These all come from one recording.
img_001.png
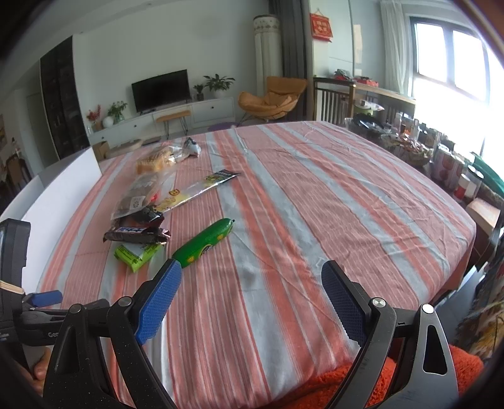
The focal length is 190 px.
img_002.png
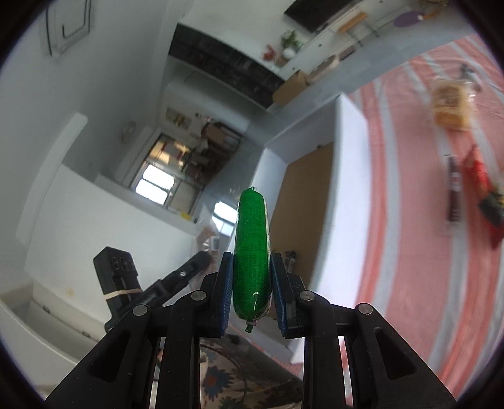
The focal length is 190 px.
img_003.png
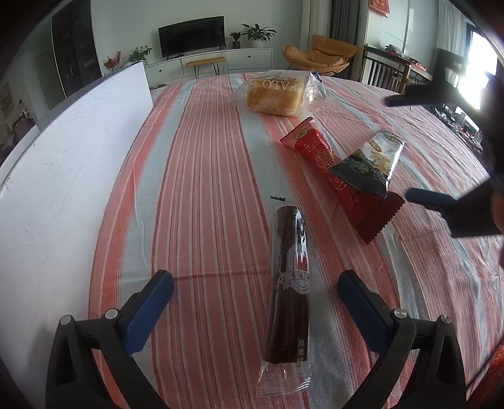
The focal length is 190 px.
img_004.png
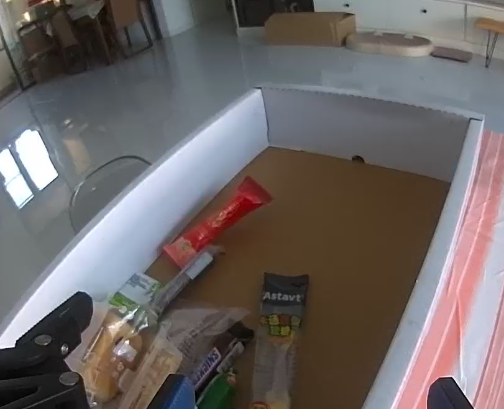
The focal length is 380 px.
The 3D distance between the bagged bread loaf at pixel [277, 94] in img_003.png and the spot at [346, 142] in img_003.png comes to 0.10 metres.
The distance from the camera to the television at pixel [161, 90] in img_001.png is 2.22 metres.
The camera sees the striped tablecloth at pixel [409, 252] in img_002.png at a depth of 0.19 metres.
